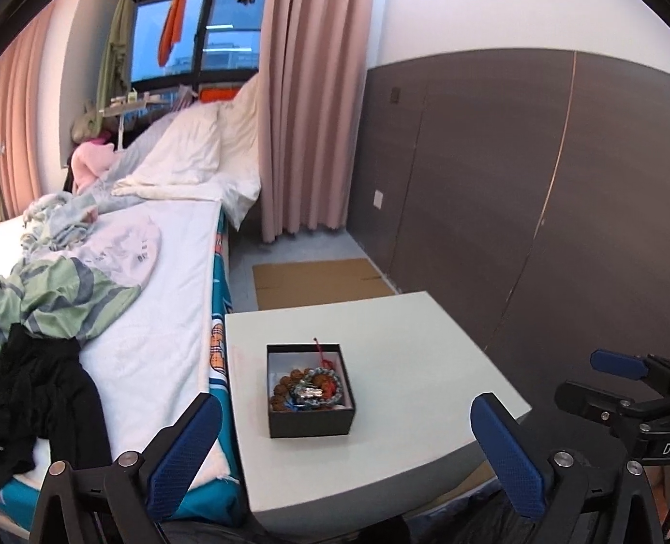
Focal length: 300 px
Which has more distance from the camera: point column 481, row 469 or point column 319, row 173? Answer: Point column 319, row 173.
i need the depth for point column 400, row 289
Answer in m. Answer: Around 1.49 metres.
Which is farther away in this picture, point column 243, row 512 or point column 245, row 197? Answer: Point column 245, row 197.
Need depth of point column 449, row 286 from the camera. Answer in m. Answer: Around 1.12 metres.
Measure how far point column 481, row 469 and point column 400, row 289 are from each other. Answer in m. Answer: Around 0.96 metres.
